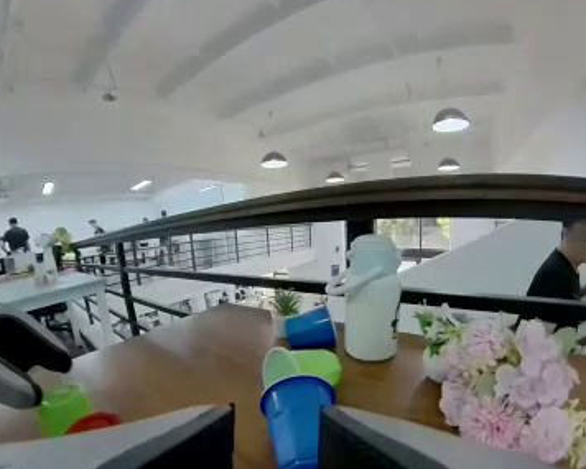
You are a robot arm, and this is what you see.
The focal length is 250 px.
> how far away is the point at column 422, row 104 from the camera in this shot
about 426.5 centimetres
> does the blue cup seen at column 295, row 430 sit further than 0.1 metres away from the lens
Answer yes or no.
yes
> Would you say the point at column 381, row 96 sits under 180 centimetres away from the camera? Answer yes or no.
no
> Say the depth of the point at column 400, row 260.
about 35.0 centimetres
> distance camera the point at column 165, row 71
about 337.1 centimetres
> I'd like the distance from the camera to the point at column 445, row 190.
about 43.0 centimetres
